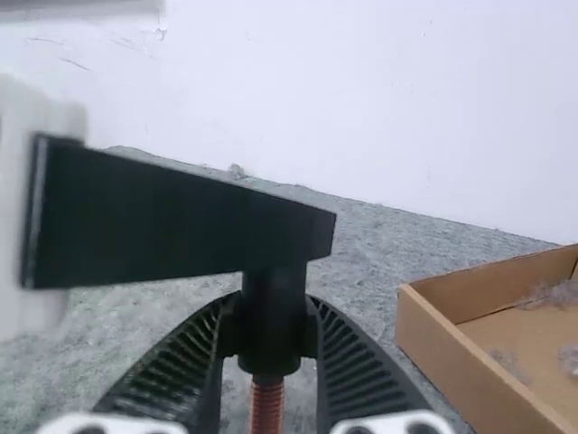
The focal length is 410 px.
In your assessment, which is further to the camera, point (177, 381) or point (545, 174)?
point (545, 174)

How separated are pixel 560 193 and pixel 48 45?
2.327 feet

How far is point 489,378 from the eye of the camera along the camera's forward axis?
178 millimetres

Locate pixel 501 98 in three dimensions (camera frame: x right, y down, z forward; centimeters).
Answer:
(19.0, -10.2, 36.2)

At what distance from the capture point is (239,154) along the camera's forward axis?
53.0 cm

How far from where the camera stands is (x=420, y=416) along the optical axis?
7.6 centimetres

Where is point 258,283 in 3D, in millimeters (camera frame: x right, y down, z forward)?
(-7, 19, 112)

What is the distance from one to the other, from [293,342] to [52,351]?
195 millimetres

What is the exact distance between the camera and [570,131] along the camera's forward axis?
1.131 feet

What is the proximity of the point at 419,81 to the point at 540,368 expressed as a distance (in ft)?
0.874

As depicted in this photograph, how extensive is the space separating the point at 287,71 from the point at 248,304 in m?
0.389

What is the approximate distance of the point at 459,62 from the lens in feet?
1.211

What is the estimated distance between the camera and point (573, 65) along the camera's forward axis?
1.077ft

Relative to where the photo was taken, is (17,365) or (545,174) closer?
(17,365)

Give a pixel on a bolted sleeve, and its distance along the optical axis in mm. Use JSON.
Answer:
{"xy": [271, 339], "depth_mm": 116}

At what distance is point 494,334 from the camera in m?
0.261

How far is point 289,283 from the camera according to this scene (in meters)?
0.113

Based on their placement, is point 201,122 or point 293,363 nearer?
point 293,363
